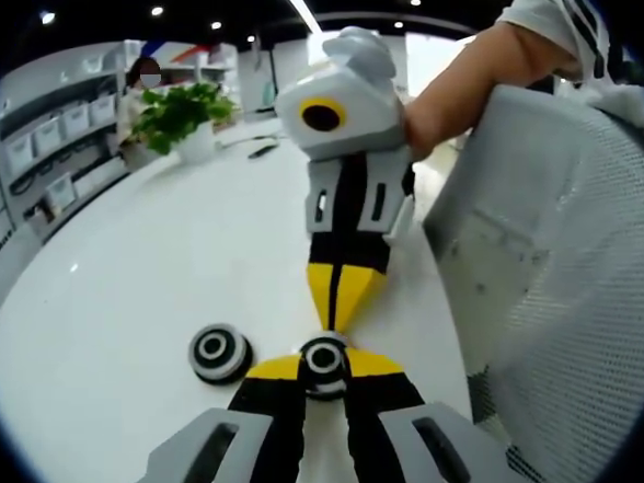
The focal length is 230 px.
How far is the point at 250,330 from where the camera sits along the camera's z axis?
0.159 m

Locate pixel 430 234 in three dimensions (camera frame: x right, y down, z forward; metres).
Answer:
(0.129, -0.008, 0.254)

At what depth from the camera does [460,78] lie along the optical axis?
168 mm

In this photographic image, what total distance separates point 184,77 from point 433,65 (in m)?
4.641

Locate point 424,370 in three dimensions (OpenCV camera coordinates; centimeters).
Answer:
(6.6, 8.2, 12.1)

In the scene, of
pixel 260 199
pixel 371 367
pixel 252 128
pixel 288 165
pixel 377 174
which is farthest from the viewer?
pixel 252 128

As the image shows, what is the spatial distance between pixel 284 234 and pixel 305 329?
0.412 ft

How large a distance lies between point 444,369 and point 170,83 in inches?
145.23

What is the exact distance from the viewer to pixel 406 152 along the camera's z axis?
13.7 centimetres

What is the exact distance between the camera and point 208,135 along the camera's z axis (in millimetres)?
661

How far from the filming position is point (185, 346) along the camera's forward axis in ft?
0.476

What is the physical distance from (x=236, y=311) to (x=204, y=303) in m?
0.034

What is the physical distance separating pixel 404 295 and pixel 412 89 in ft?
17.206

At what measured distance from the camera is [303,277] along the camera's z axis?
7.93 inches

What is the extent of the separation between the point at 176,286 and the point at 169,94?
68.7 cm

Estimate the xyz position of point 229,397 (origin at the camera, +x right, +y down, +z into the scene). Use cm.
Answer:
(-5.9, 9.9, 11.5)

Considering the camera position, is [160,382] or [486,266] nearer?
[160,382]

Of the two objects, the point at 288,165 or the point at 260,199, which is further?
the point at 288,165

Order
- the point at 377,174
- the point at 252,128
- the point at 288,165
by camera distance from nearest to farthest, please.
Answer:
the point at 377,174
the point at 288,165
the point at 252,128

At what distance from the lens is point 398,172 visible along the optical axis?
0.137 meters

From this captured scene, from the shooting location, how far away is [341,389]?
0.352 ft

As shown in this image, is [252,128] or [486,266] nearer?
[486,266]

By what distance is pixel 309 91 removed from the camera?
9.7 centimetres
